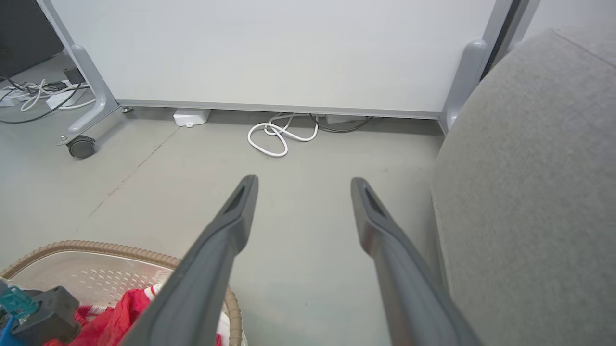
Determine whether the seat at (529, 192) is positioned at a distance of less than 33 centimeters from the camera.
Yes.

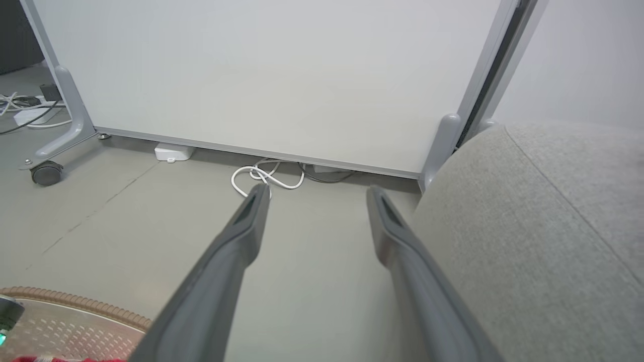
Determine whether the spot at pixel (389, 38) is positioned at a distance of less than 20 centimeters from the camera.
No.

